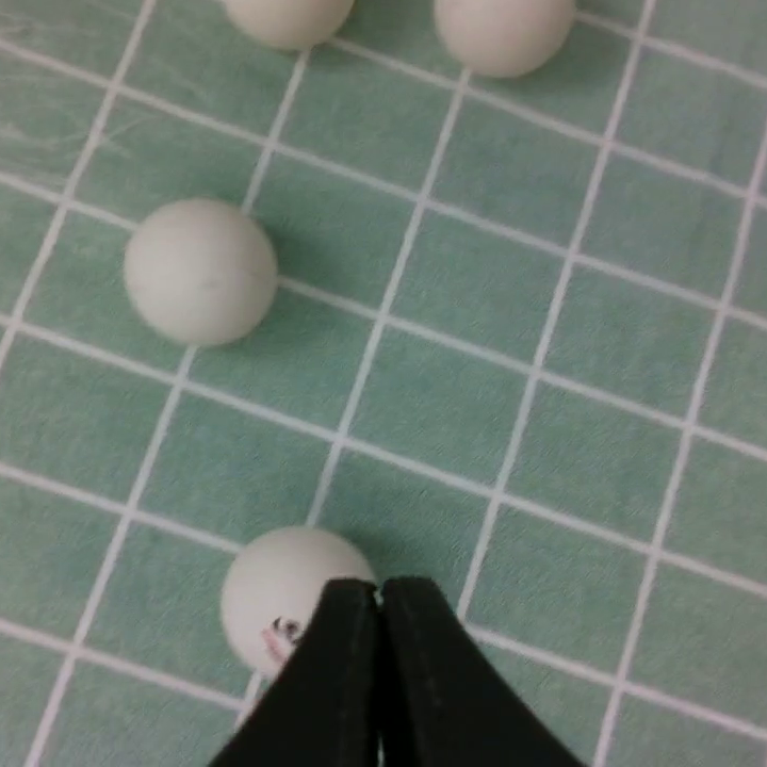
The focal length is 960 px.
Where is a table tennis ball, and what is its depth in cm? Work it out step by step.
Pixel: (283, 568)
Opposite edges: (229, 640), (338, 536)
Span in pixels = √((338 − 229)² + (640 − 536)²) = 151 px
Real span ≈ 3.6 cm
Distance from the camera = focal length × real span / span in pixels = 960 × 3.6 / 151 = 22.9 cm
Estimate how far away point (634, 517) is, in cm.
26.4
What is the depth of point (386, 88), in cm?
26.8
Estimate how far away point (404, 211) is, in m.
0.266
